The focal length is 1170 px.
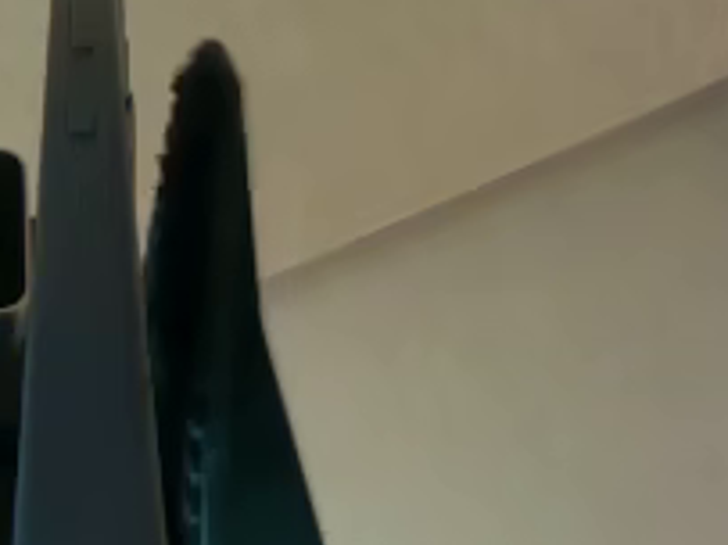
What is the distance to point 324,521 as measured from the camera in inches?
38.47

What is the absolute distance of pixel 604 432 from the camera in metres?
0.96

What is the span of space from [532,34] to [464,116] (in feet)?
0.30

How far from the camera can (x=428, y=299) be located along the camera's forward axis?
3.369 ft

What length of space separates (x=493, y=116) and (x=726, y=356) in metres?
0.28

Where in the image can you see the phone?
(77, 263)

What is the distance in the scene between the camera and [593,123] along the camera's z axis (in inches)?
36.95

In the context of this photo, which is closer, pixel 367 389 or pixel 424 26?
pixel 424 26

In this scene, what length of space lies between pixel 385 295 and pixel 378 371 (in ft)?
0.22

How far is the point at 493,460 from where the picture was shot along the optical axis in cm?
97.0

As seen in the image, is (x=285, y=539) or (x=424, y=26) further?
(x=424, y=26)

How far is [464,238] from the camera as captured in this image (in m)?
1.04

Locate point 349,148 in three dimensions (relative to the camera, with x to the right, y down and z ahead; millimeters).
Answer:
(-13, -85, 815)

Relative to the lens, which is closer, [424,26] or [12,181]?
[12,181]

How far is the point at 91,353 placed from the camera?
0.09 m

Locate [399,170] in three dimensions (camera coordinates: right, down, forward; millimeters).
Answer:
(22, -75, 882)

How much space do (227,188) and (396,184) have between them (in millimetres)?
754

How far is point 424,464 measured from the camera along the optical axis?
97.9 cm
